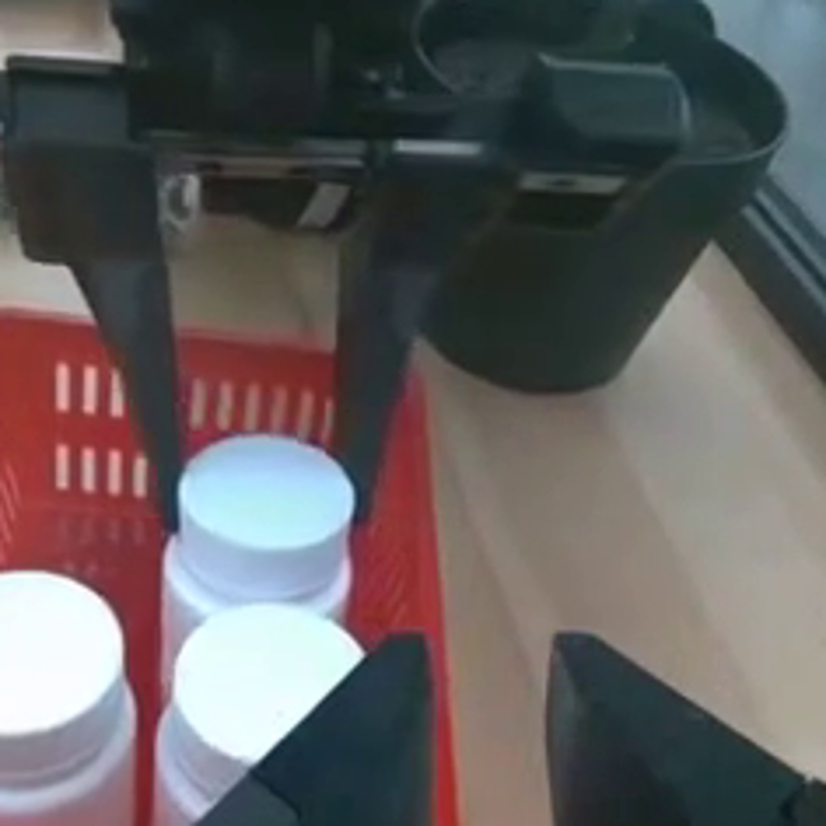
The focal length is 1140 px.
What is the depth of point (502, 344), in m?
0.379
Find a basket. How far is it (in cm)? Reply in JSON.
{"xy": [26, 488], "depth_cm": 30.6}
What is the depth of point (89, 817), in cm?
20.2
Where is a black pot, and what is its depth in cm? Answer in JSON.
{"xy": [558, 295], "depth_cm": 35.7}
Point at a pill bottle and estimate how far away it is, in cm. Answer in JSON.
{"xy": [19, 638], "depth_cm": 19.7}
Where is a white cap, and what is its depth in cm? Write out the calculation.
Pixel: (260, 481)
Opposite edges: (180, 516), (348, 516)
Size in pixels = 348 − 180 = 168 px
Actual size ≈ 3.3 cm
Depth = focal length × actual size ÷ size in pixels = 1140 × 3.3 ÷ 168 = 22.4 cm
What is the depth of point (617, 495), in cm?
36.2
